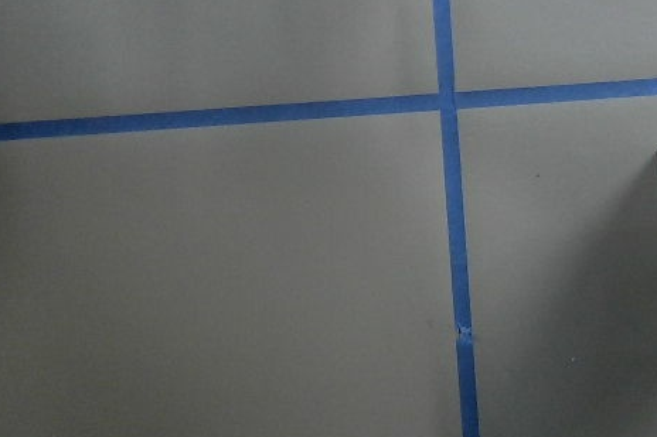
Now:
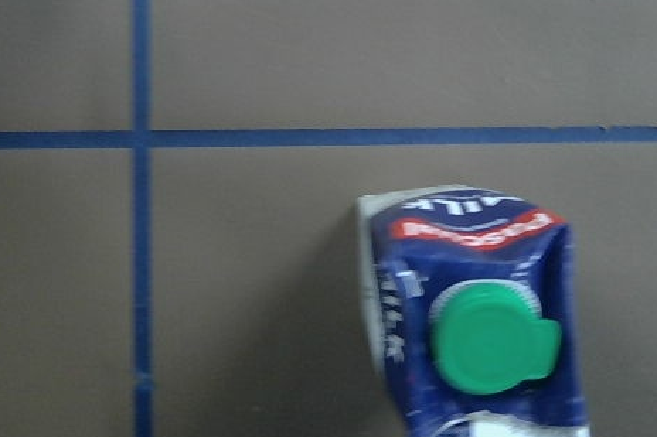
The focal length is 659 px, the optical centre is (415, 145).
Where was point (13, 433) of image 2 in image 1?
[346, 391]
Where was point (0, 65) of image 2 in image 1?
[314, 39]
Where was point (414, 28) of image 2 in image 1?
out of view
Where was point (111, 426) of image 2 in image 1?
[436, 381]
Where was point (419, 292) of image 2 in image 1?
out of view
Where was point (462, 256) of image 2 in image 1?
out of view
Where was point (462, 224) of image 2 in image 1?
out of view
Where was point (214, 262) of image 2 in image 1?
[524, 217]
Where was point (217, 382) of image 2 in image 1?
[534, 334]
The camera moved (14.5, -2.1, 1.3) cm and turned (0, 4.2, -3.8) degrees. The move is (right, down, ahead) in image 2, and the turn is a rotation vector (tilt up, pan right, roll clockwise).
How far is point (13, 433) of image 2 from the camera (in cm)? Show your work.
Same point in image 1: (346, 391)
Lens distortion: small
Corrected for the turn = (346, 391) rotated by (0, -4.2, 3.8) degrees = (280, 387)
Parallax in x = 280 - 13 = 267 px
Pixels from centre = 280 - 415 = -135 px
Depth = (focal length * move right - pixels from centre * move ahead) / parallax = (659 * 14.5 - (-135) * 1.3) / 267 = (9555.5 - (-175.5)) / 267 = 9731 / 267 = 36.4 cm
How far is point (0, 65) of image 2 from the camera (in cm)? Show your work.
Same point in image 1: (314, 39)
Lens distortion: small
Corrected for the turn = (314, 39) rotated by (0, -4.2, 3.8) degrees = (271, 29)
Parallax in x = 271 - 0 = 271 px
Pixels from centre = 271 - 415 = -144 px
Depth = (focal length * move right - pixels from centre * move ahead) / parallax = (659 * 14.5 - (-144) * 1.3) / 271 = (9555.5 - (-187.2)) / 271 = 9742.7 / 271 = 36.0 cm
